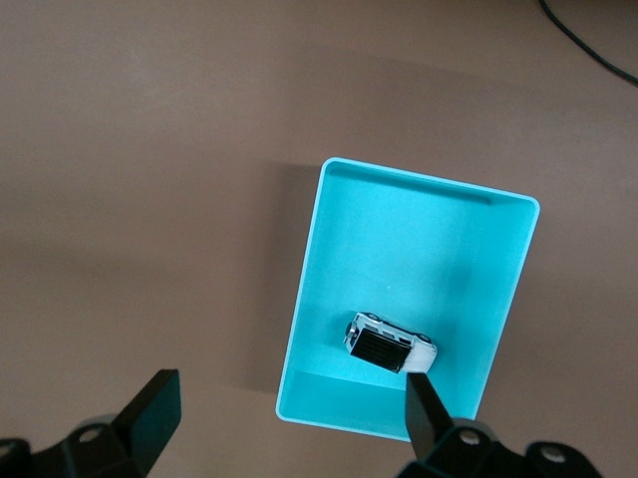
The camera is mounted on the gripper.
### does the spot at column 512, row 423 sit closer to the lens than the spot at column 356, row 107 does
Write 1 for yes and 0 for no.
0

### does the spot at column 454, row 183 sit closer to the lens than the spot at column 575, row 295 does
Write 1 for yes and 0 for no.
1

### How far does the spot at column 80, row 273 lie from the point of view of this shot (cm)?
The spot at column 80, row 273 appears at a camera distance of 51.9 centimetres.

### What distance separates the spot at column 19, row 159 from the camera (cm)?
In this image, the depth of the spot at column 19, row 159 is roughly 49.3 centimetres.

### What distance is there between the spot at column 512, row 423 and the spot at column 356, row 107 (cm)?
Measured point to point, the spot at column 512, row 423 and the spot at column 356, row 107 are 49.7 centimetres apart.

### Distance of the spot at column 186, row 96 from the lens (cm)?
The camera is separated from the spot at column 186, row 96 by 47.8 centimetres.

